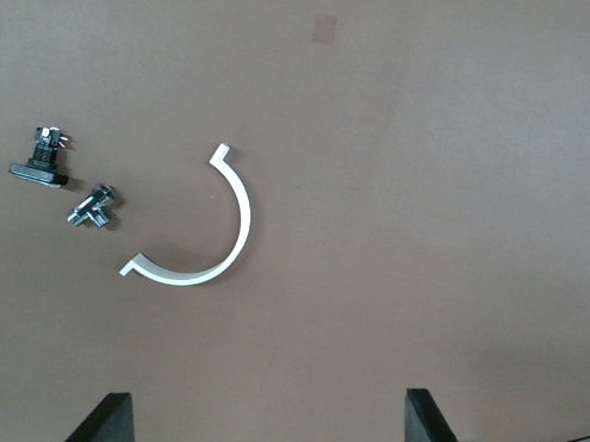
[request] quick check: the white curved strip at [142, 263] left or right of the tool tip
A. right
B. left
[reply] B. left
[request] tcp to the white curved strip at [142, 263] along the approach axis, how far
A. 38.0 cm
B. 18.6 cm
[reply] A. 38.0 cm
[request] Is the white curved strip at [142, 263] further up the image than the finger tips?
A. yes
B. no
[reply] A. yes
